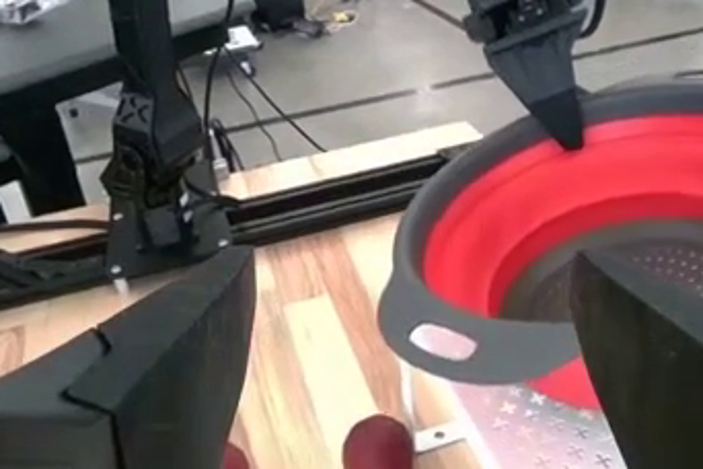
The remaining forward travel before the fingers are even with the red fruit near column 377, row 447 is 23.5 cm.
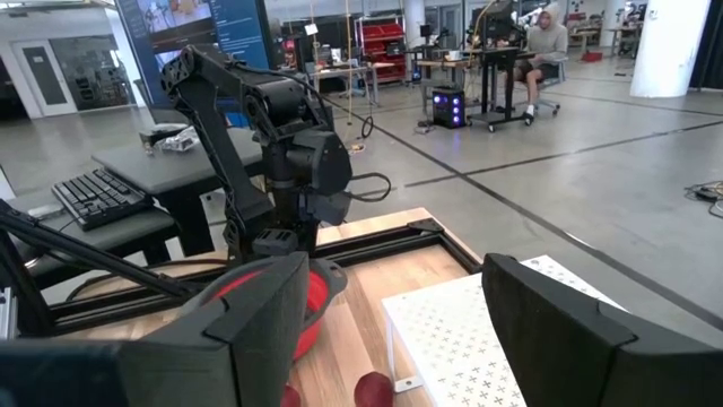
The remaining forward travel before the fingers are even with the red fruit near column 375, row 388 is 22.2 cm.
